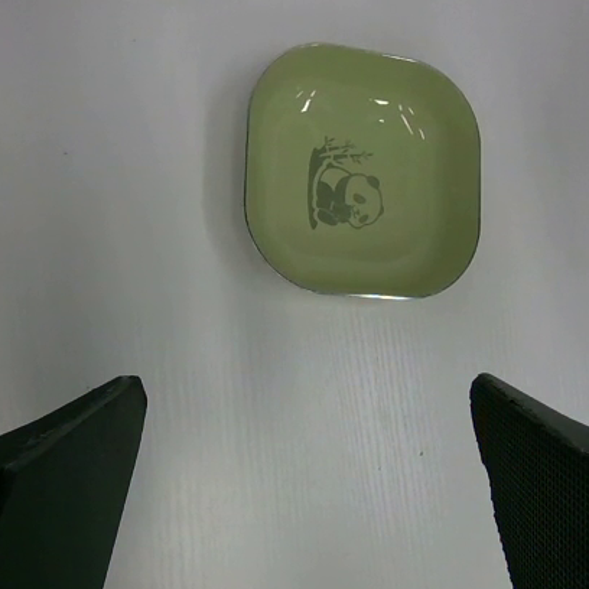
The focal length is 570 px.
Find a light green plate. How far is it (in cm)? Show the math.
Position in the image: (364, 143)
Endpoints: (358, 295), (369, 52)
Span in pixels = √((369 - 358)² + (295 - 52)²) = 243 px
Actual span ≈ 14.0 cm
Distance from the camera = focal length × actual span / span in pixels = 570 × 14.0 / 243 = 32.8 cm
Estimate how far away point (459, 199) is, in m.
0.341
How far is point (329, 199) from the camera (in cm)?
34.1
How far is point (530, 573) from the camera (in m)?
0.111
